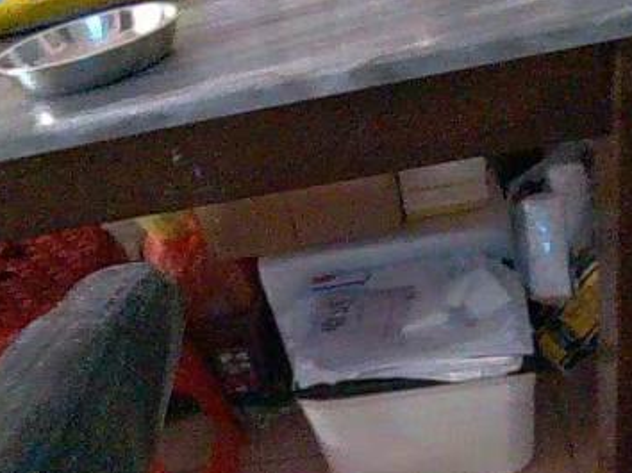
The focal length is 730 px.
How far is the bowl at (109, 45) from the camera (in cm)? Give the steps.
True size: about 12.8 cm
Endpoints: (5, 75), (173, 27)
Size in pixels = sqrt((173 - 5)^2 + (75 - 27)^2) = 175 px
Distance from the camera = focal length * true size / size in pixels = 730 * 12.8 / 175 = 53.4 cm
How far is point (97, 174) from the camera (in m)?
0.530
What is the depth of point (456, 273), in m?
0.987
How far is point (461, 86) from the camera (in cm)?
47.7
